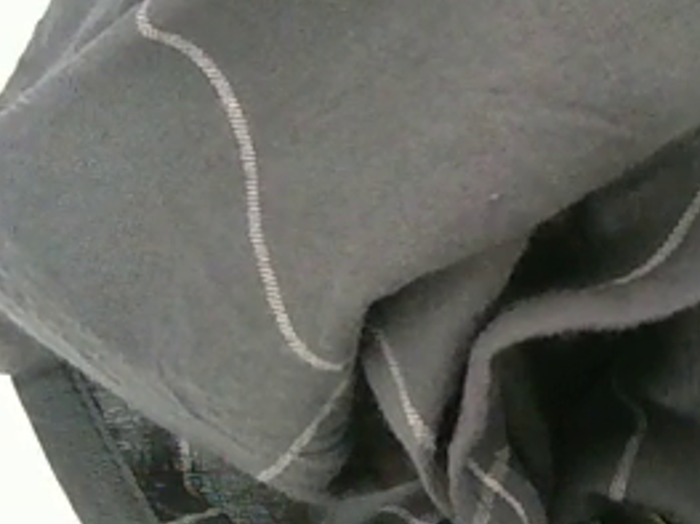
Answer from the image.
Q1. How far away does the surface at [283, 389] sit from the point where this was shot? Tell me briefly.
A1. Estimated at 3.6 inches.

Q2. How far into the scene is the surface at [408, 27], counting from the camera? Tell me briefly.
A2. The depth is 3.3 inches.

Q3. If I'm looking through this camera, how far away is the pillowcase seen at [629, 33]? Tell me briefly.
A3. About 2.9 inches from the camera.

